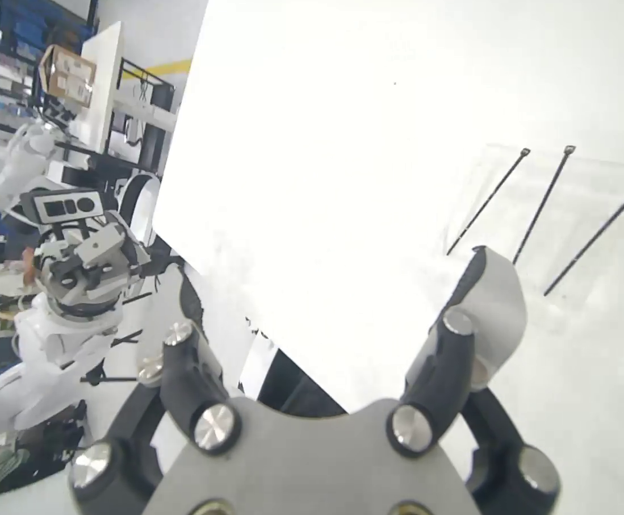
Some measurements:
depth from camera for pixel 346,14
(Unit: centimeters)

Approx. 32.3 centimeters.

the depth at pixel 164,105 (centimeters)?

Approx. 194.3 centimeters.

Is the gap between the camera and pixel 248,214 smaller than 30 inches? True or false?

True.

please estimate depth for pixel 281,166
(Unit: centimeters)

Approx. 38.8 centimeters.

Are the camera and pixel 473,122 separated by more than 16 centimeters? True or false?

True.

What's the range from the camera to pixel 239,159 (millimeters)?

Approx. 457 millimeters.

